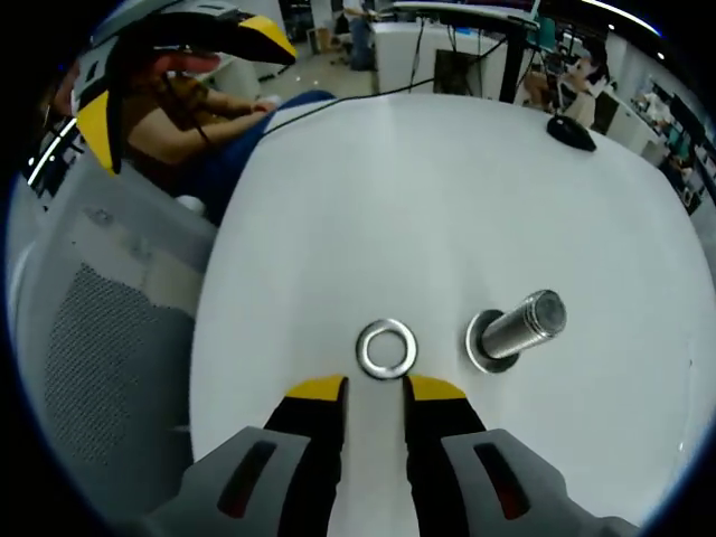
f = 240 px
Operator: How wide should I open the fingers to get around the small washer at (386, 324)?
Robot: 3.5 cm
Operator: In this picture, how far from the camera is the small washer at (386, 324)?
Robot: 13.7 cm
